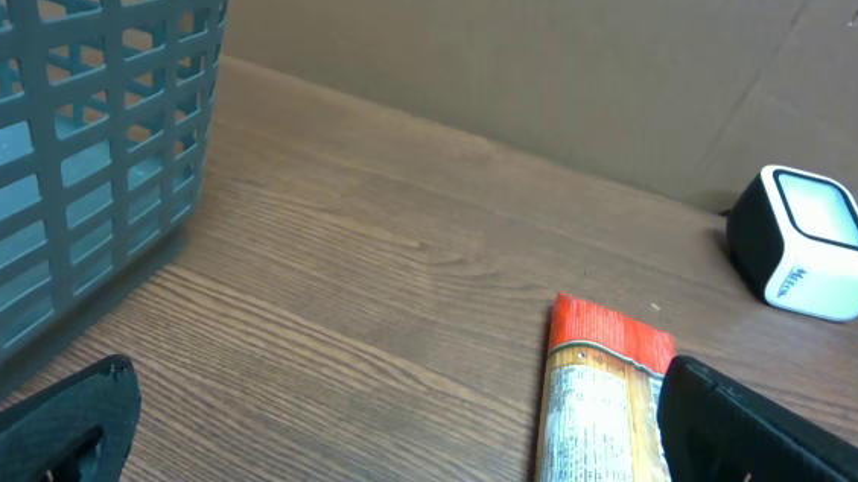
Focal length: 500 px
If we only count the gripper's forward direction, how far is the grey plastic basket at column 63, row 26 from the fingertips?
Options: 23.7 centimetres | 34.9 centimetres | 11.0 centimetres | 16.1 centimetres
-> 11.0 centimetres
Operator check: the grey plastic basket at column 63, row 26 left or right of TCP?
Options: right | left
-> left
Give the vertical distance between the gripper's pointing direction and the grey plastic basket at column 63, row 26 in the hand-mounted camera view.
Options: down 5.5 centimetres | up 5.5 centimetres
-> up 5.5 centimetres
